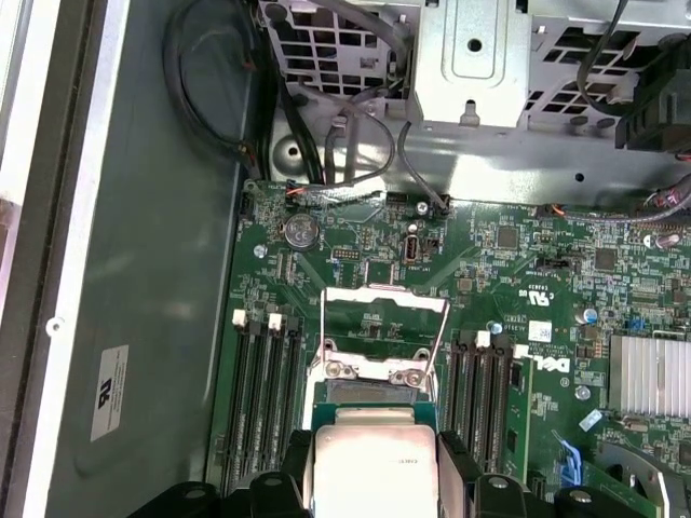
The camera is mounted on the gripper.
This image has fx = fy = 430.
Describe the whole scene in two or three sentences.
The photo looks down into an open metal computer case holding a green circuit board with memory slots, a processor socket and many small components. Dark cables run along the metal wall at the top, near some vent grilles. At the bottom, a black gripper holds a silvery, flat-topped part near the socket.
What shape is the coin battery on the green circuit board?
Round, like a disc
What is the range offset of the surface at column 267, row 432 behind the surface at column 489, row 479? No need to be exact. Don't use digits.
Five inches
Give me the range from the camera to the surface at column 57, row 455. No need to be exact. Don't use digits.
Four inches
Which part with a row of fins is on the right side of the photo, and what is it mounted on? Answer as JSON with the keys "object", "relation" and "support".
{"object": "silver finned heatsink", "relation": "on", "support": "green circuit board"}
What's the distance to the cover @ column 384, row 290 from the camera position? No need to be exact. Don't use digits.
Eight inches
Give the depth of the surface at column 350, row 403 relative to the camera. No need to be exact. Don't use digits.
Six inches
